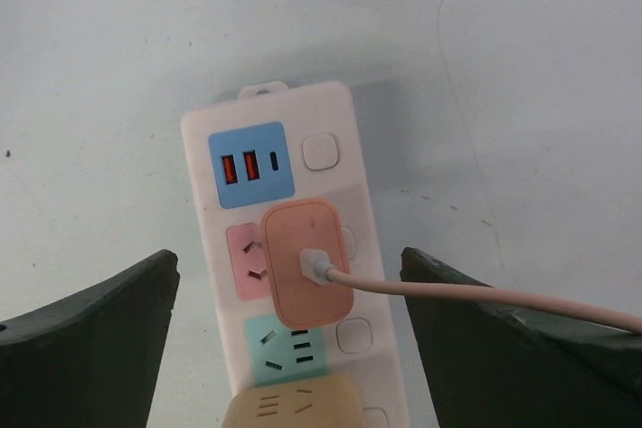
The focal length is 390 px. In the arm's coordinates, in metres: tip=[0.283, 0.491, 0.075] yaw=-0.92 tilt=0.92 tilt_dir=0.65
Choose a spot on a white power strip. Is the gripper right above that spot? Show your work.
White power strip: pixel (271, 142)
Spot straight below the gripper: (288, 257)
Gap right in the image ≈ -0.008 m
Gap up in the image ≈ 0.049 m
Image right, in the arm's axes = (cos(yaw), sin(yaw)) = (cos(-0.92), sin(-0.92)) = (0.606, -0.796)
Image up, in the arm's axes = (-sin(yaw), cos(yaw)) = (0.796, 0.606)
Move = gap right · image right + gap up · image up = -0.008 · (0.606, -0.796) + 0.049 · (0.796, 0.606) = (0.034, 0.036) m
New position = tip + move = (0.283, 0.491) + (0.034, 0.036) = (0.317, 0.527) m
Length of the move = √(0.034² + 0.036²) = 0.050 m
Lined up (within 0.02 m)? 0.050 ≥ 0.02, so no
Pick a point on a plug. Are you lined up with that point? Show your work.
Plug: pixel (301, 226)
Spot straight below the gripper: (288, 257)
Gap right in the image ≈ 0.004 m
Gap up in the image ≈ 0.012 m
Image right, in the arm's axes = (cos(yaw), sin(yaw)) = (cos(-0.92), sin(-0.92)) = (0.606, -0.796)
Image up, in the arm's axes = (-sin(yaw), cos(yaw)) = (0.796, 0.606)
Move = gap right · image right + gap up · image up = 0.004 · (0.606, -0.796) + 0.012 · (0.796, 0.606) = (0.012, 0.004) m
New position = tip + move = (0.283, 0.491) + (0.012, 0.004) = (0.295, 0.495) m
Length of the move = √(0.012² + 0.004²) = 0.013 m
Lined up (within 0.02 m)? 0.013 < 0.02, so yes
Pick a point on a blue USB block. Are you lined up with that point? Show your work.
Blue USB block: pixel (248, 149)
Spot straight below the gripper: (288, 257)
Gap right in the image ≈ -0.019 m
Gap up in the image ≈ 0.046 m
Image right, in the arm's axes = (cos(yaw), sin(yaw)) = (cos(-0.92), sin(-0.92)) = (0.606, -0.796)
Image up, in the arm's axes = (-sin(yaw), cos(yaw)) = (0.796, 0.606)
Move = gap right · image right + gap up · image up = -0.019 · (0.606, -0.796) + 0.046 · (0.796, 0.606) = (0.025, 0.043) m
New position = tip + move = (0.283, 0.491) + (0.025, 0.043) = (0.308, 0.534) m
Length of the move = √(0.025² + 0.043²) = 0.050 m
Lined up (within 0.02 m)? 0.050 ≥ 0.02, so no
